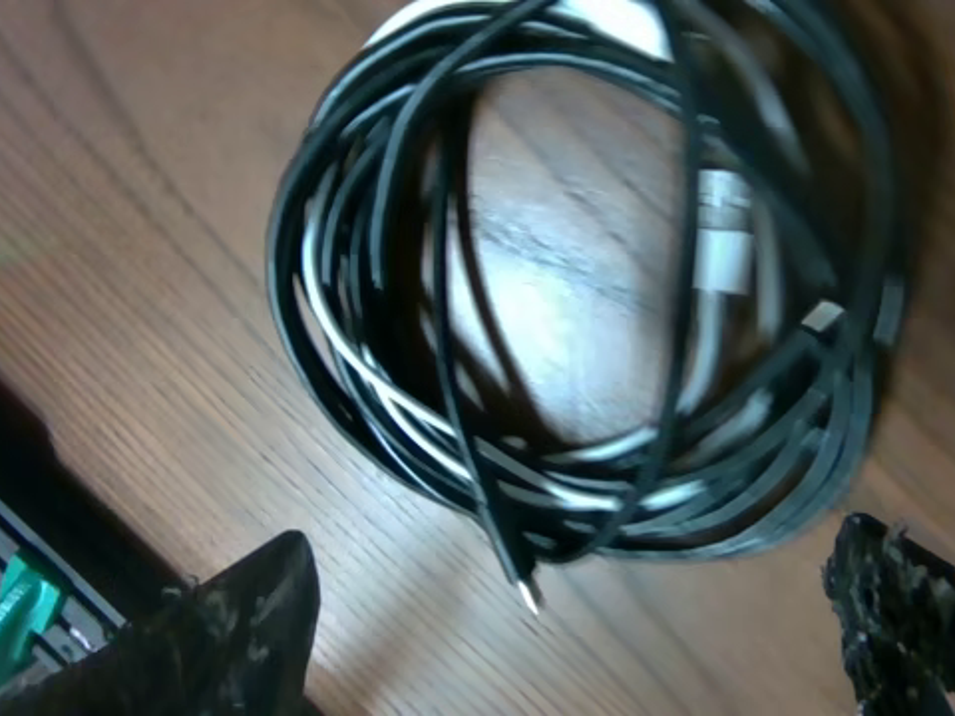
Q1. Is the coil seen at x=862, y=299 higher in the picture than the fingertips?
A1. yes

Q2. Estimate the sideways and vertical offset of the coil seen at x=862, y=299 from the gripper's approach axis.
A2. 6.0 cm to the right, 2.9 cm up

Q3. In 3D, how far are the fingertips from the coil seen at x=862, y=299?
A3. 8.2 cm

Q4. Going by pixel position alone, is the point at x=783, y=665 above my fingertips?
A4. no

